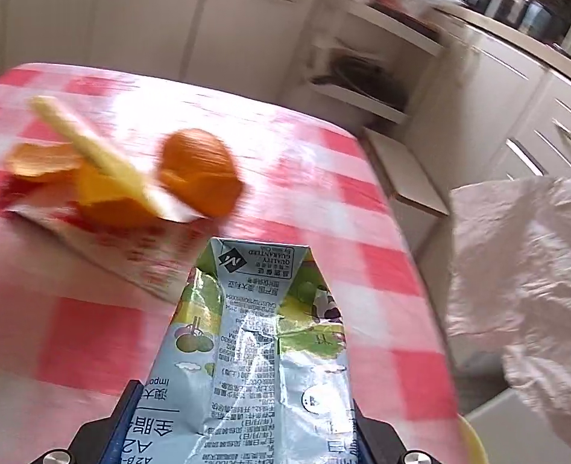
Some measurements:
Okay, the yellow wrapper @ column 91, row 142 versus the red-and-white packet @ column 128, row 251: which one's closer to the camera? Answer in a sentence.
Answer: The yellow wrapper is closer.
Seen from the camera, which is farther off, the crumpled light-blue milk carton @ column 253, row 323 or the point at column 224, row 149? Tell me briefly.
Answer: Probably the point at column 224, row 149.
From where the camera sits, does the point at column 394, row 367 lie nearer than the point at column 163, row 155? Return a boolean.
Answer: true
